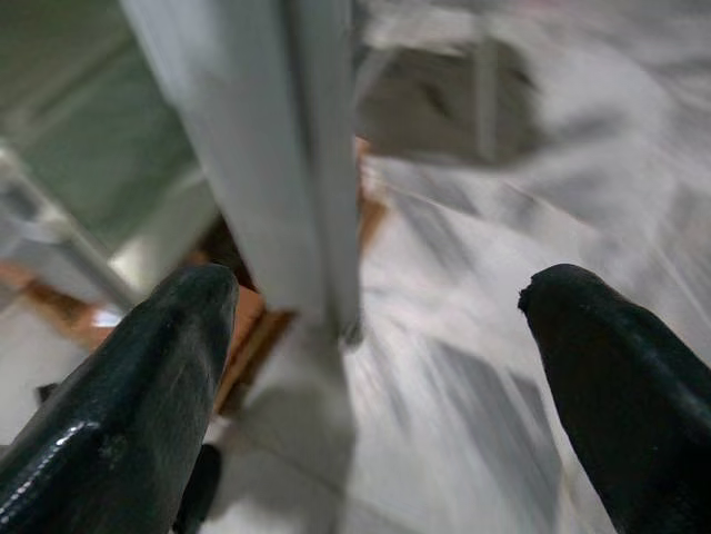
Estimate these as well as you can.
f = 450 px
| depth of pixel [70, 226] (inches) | 17.7 |
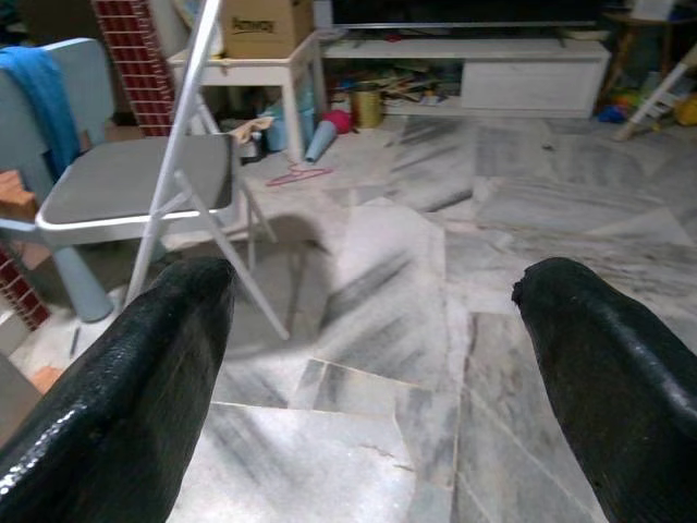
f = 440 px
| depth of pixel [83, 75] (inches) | 40.1 |
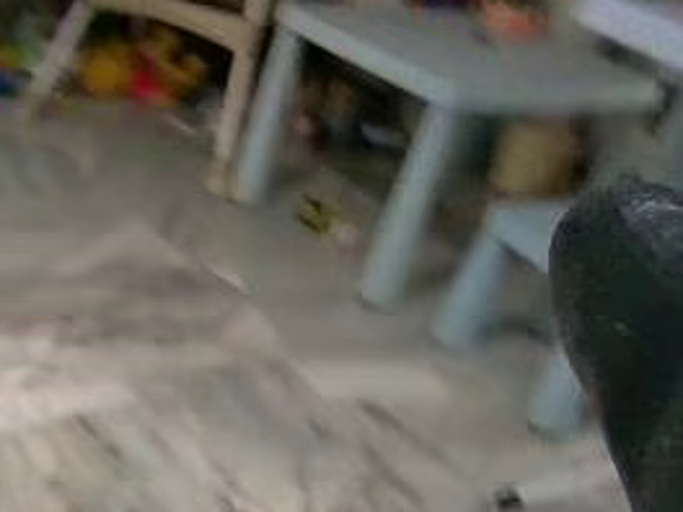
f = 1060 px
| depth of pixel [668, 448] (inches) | 3.5 |
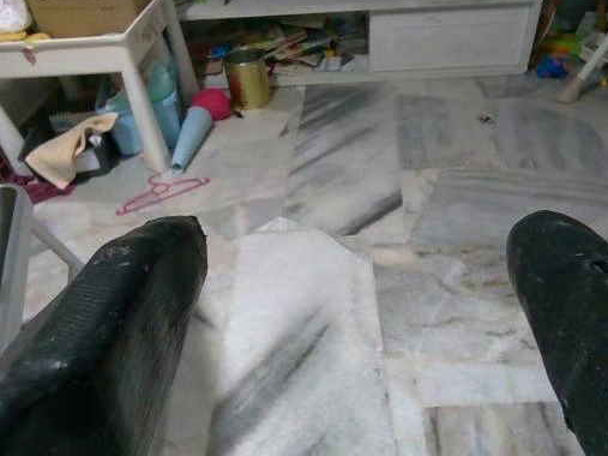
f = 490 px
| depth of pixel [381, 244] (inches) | 44.3 |
